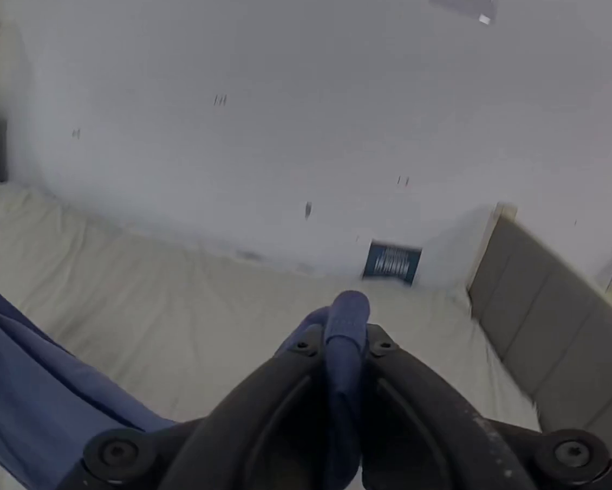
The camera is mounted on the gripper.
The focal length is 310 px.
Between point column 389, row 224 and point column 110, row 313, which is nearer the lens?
point column 110, row 313

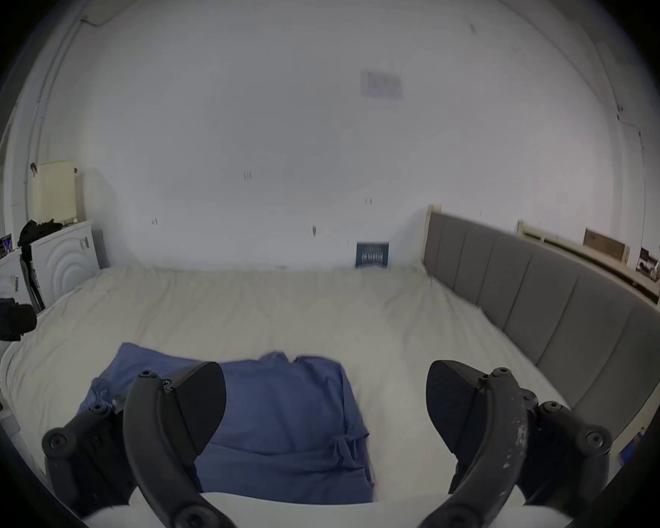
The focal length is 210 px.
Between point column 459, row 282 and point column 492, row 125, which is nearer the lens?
point column 459, row 282

